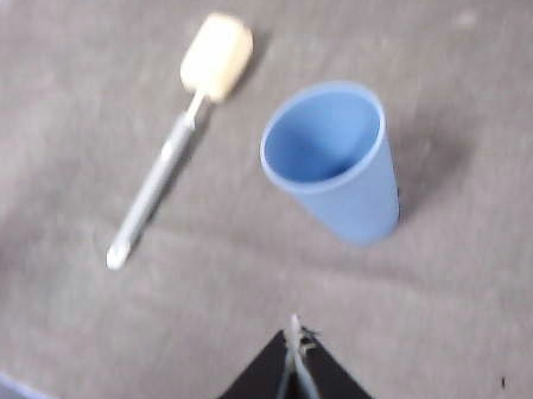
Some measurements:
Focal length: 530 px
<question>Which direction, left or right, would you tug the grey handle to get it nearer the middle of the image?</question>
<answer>Right</answer>
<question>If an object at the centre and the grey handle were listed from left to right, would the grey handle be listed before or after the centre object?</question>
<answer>Before</answer>
